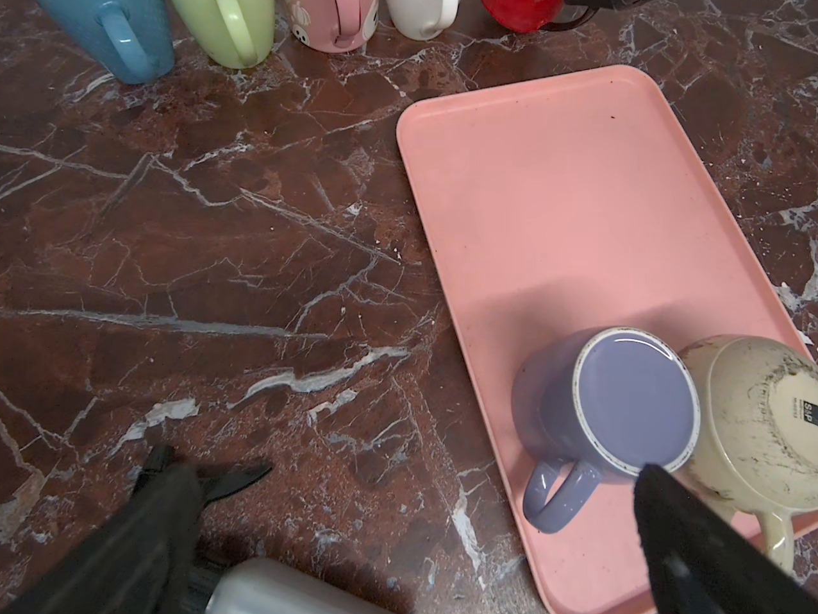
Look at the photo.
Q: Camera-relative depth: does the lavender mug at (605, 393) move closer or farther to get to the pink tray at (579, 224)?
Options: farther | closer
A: farther
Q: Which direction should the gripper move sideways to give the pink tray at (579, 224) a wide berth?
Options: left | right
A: left
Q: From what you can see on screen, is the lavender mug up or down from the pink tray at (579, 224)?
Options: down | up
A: down
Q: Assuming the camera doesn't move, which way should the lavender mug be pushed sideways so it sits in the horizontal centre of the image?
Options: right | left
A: left
